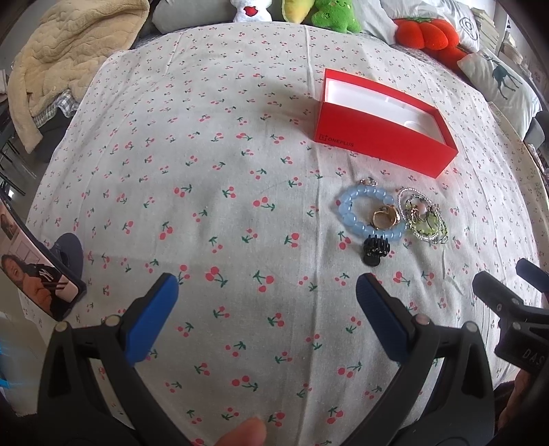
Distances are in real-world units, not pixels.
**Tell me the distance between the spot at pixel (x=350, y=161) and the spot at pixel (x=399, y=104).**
approximately 12.6 centimetres

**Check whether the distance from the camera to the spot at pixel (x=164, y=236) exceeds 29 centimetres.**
no

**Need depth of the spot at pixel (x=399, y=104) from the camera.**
approximately 21.3 centimetres

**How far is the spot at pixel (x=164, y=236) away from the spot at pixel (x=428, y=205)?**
approximately 27.4 centimetres

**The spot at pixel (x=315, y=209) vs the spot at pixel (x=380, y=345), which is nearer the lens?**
the spot at pixel (x=380, y=345)

